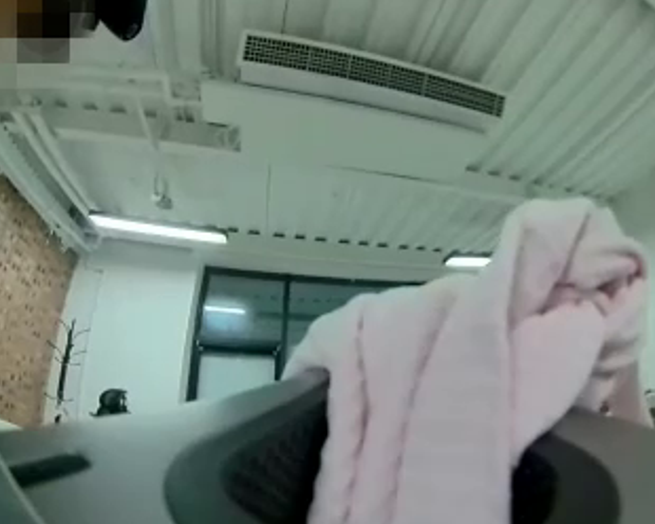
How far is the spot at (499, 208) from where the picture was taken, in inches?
~116.7 in
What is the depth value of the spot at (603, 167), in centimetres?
~225.2 cm
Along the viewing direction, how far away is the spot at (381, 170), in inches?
~78.9 in
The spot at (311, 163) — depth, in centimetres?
~203.1 cm
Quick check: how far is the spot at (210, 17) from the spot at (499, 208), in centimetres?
~301.9 cm
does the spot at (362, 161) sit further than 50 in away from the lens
yes
